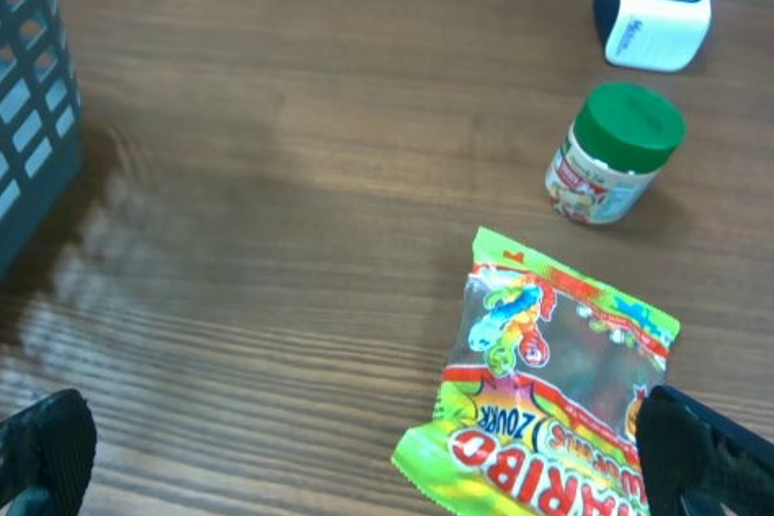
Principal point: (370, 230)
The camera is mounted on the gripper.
quick one: x, y, z of the jar from the camera in cm? axes x right, y down, z forward. (16.5, -6.2, 33.8)
